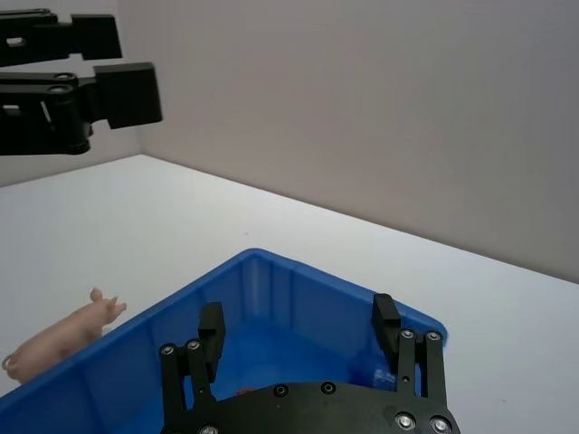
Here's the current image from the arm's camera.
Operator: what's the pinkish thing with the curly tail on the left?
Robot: It's a toy pig.
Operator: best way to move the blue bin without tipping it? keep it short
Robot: Grip the rim, keep it level.
Operator: Check the photo: how much farther is the spot at pixel (555, 47) than the pink pig doll at (63, 330)? In cm, please. Round it.
Robot: The spot at pixel (555, 47) sits 8 cm further back.
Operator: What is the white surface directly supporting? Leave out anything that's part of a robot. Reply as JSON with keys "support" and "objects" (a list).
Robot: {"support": "white surface", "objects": ["toy pig", "blue bin"]}
